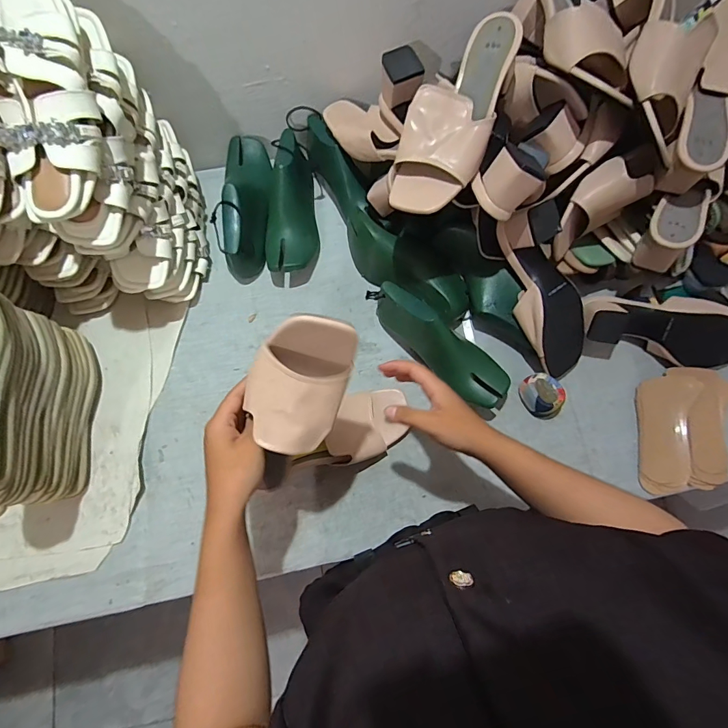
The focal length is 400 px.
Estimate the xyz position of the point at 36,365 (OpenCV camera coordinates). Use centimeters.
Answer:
(-39.4, 0.5, 48.0)

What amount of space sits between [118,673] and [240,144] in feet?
4.547

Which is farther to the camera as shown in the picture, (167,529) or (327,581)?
(167,529)

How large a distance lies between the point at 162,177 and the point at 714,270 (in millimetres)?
831

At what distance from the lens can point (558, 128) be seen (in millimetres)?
514

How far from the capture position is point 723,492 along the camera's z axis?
0.929 m

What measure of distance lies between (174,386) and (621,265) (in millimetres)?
703

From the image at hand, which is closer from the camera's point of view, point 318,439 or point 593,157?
point 318,439

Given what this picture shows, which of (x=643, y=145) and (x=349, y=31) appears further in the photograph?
(x=349, y=31)

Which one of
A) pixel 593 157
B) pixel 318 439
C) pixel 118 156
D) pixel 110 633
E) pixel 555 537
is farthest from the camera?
pixel 110 633

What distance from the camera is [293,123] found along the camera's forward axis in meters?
0.678

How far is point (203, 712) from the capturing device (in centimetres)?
30.0

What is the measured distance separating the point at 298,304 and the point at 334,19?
1.234 ft

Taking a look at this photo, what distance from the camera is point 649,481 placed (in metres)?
0.553

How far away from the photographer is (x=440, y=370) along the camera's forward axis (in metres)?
0.585

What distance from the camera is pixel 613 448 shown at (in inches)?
22.57

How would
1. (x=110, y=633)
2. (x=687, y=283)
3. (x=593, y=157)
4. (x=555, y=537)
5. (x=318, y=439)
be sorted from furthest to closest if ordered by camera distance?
1. (x=110, y=633)
2. (x=687, y=283)
3. (x=593, y=157)
4. (x=318, y=439)
5. (x=555, y=537)

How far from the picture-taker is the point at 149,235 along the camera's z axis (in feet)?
1.783

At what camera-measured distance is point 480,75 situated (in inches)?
18.87

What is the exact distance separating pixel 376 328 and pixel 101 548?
49.6cm

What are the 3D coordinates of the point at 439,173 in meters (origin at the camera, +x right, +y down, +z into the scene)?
(0.088, -0.222, 0.482)

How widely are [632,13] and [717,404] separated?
1.686ft

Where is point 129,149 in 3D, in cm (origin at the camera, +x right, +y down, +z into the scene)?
(-29.2, -26.3, 51.1)
